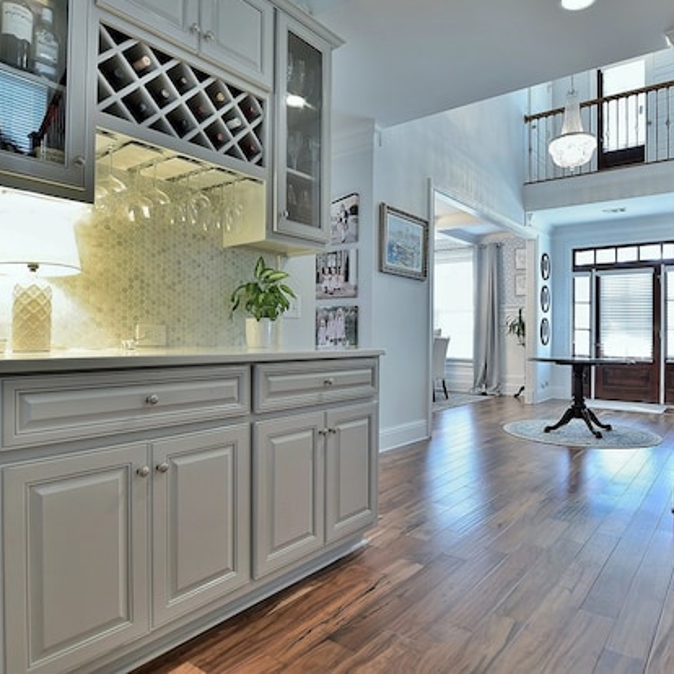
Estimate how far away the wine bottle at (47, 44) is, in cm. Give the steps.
Edge pixels: (48, 7), (45, 77)
Actual span ≈ 21.1 cm
Span in the image = √((48 - 45)² + (77 - 7)²) = 70 px
Focal length ≈ 540 px
Depth = focal length · actual span / span in the image = 540 · 21.1 / 70 = 162.8 cm
